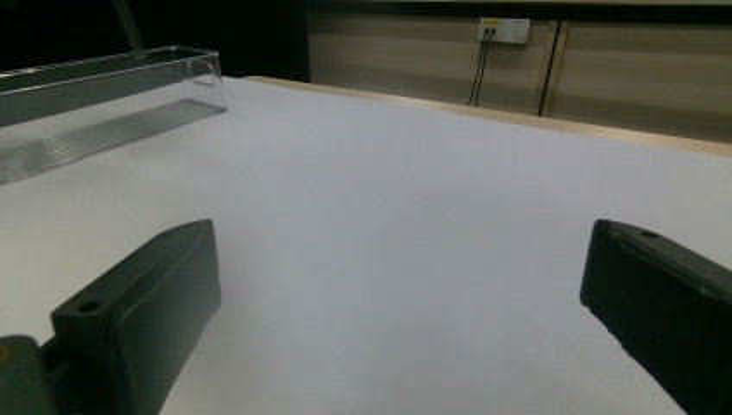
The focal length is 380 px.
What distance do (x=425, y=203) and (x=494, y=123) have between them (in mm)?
200

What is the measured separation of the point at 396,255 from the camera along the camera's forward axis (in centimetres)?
23.4

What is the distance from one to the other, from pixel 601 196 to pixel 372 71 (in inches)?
60.13

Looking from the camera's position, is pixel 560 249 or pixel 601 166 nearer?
pixel 560 249

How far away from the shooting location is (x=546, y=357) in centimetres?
17.0

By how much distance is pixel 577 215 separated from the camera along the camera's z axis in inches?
10.42

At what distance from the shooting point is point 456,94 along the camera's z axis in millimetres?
1550

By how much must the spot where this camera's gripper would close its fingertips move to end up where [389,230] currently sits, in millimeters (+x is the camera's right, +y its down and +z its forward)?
(7, 10, 144)

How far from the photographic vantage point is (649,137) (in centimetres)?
43.0

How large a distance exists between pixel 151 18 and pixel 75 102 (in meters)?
0.793

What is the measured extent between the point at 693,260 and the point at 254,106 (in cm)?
50.6

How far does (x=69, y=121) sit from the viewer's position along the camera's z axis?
1.526 feet

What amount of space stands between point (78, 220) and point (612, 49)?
152.7 centimetres

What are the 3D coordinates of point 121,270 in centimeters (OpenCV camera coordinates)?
(-4.3, 1.1, 6.5)

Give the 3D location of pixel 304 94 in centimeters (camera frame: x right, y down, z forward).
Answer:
(-8.9, -16.6, 55.2)

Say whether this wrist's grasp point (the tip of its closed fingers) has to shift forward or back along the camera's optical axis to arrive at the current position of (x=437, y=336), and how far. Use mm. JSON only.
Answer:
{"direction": "forward", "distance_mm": 69}

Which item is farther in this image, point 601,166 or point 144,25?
point 144,25

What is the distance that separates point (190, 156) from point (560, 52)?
1.375 metres

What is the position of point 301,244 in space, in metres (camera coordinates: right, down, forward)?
(-0.042, 0.025, 0.246)

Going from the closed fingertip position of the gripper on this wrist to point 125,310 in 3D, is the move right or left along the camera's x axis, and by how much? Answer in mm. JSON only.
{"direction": "left", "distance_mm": 45}

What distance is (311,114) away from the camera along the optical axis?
471 mm

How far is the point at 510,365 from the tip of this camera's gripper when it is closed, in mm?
101

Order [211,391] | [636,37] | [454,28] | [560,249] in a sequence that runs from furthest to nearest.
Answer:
[454,28] > [636,37] > [560,249] > [211,391]

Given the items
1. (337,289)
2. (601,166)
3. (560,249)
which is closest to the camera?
(337,289)

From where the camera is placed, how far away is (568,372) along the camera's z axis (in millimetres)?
163

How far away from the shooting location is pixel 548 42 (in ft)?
4.316
